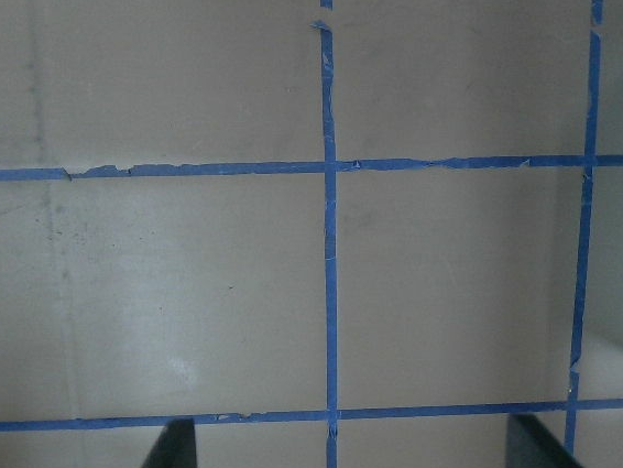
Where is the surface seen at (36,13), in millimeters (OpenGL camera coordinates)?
(-234, 187, -434)

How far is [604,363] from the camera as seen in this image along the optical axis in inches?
19.64

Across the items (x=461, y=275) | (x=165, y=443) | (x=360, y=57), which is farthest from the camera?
(x=461, y=275)

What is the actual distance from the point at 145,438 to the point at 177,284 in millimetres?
160

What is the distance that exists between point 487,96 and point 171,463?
424 mm

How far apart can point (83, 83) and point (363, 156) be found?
0.833 feet

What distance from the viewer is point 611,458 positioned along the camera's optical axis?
0.52 m

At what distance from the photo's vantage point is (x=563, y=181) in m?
0.47

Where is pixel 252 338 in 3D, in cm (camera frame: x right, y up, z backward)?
(-5.6, -10.0, -48.4)

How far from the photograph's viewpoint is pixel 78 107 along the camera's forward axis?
44.7cm

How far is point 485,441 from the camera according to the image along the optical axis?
0.51 metres

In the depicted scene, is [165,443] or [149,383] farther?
[149,383]

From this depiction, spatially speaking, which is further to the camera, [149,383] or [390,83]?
[149,383]

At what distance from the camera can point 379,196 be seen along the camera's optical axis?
0.47m

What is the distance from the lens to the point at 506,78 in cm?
45.4

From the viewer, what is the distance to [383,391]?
0.50 metres

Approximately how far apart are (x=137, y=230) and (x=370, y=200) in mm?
215

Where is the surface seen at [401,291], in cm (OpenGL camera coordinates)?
(8.5, -5.4, -48.1)

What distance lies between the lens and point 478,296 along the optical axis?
48.4 centimetres

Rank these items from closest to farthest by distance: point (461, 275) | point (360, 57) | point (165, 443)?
point (165, 443), point (360, 57), point (461, 275)

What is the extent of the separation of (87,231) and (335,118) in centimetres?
24.7

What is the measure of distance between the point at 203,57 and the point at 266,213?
0.15 metres
